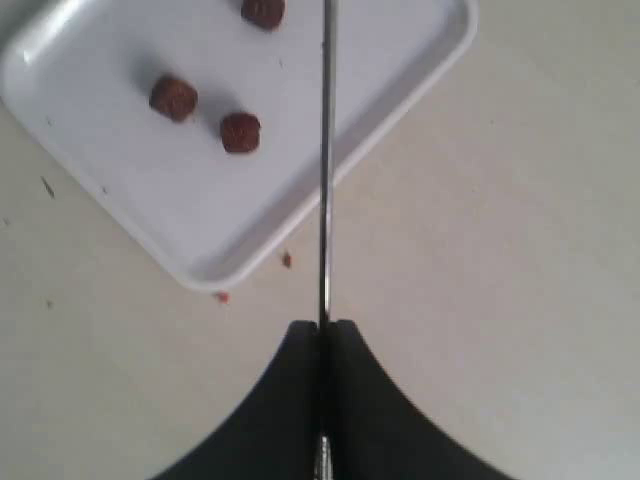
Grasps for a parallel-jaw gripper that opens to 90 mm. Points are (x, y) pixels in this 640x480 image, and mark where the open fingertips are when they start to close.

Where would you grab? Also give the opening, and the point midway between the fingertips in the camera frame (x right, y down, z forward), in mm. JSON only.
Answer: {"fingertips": [[144, 82], [209, 122]], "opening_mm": 47, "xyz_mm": [-89, -74, 312]}

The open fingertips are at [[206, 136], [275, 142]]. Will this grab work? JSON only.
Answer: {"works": true}

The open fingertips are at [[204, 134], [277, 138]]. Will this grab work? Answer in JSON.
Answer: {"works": true}

